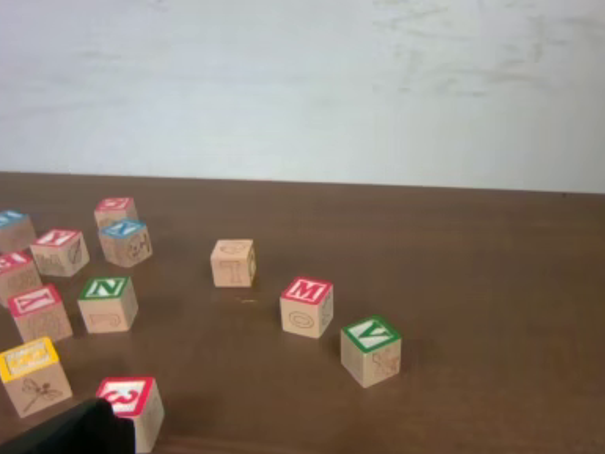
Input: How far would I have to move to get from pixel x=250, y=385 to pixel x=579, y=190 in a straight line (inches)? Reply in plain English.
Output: Measured in 3D, the distance from pixel x=250, y=385 to pixel x=579, y=190 is 18.4 in.
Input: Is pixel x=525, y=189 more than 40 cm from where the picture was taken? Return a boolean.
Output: true
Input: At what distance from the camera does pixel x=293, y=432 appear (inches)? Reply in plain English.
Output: The camera sees pixel x=293, y=432 at a depth of 11.9 in.
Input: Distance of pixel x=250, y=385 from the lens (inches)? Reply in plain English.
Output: Pixel x=250, y=385 lies at roughly 13.4 in from the camera.
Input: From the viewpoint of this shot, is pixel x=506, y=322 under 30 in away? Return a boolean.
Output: true
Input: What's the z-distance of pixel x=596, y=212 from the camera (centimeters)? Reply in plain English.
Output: Along the camera's viewing axis, pixel x=596, y=212 is 53.2 cm out.
